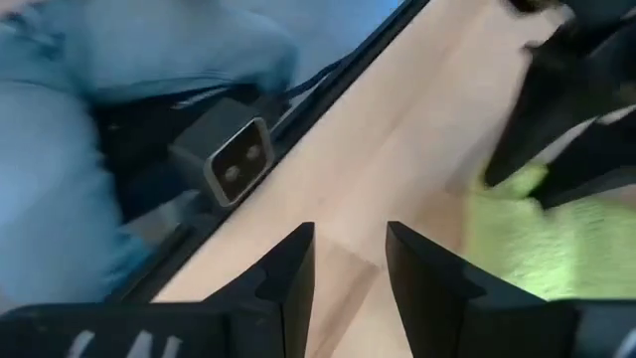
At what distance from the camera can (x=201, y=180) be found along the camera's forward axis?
16.9 cm

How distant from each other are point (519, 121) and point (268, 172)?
0.494 ft

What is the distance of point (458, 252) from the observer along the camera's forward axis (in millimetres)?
194

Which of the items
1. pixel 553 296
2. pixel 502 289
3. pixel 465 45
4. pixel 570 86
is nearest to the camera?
pixel 502 289

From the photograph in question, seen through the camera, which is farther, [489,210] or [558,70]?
[489,210]

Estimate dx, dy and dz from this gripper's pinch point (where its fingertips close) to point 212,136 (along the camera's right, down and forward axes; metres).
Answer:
(-0.068, -0.041, 0.059)

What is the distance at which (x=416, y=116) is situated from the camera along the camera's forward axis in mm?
253

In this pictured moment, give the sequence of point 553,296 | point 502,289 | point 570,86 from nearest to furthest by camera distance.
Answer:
point 502,289, point 570,86, point 553,296

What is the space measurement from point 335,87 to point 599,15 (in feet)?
0.560

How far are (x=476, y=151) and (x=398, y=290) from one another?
0.178m

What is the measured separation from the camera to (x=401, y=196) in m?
0.215

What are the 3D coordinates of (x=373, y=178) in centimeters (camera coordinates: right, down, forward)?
(3.5, -0.1, 22.2)

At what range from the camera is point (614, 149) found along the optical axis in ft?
0.555

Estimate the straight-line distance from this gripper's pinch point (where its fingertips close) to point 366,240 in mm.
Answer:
92

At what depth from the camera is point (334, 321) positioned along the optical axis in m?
0.172

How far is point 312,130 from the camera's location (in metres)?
0.244

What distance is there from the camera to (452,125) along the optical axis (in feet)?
0.815

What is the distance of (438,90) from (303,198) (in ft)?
0.492

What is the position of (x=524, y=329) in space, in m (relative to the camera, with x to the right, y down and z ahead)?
(0.028, 0.021, 0.044)

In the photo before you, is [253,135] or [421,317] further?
[253,135]

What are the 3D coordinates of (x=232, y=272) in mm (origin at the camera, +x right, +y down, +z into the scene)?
(-51, 53, 185)

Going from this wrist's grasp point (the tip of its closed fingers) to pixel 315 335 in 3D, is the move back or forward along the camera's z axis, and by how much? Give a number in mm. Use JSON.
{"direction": "forward", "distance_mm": 59}

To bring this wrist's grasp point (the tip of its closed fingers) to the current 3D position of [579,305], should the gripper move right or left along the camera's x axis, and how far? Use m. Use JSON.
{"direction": "right", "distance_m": 0.018}

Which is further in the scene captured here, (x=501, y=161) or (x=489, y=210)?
(x=489, y=210)

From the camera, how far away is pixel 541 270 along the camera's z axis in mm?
180

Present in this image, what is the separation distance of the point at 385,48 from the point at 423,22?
59 millimetres
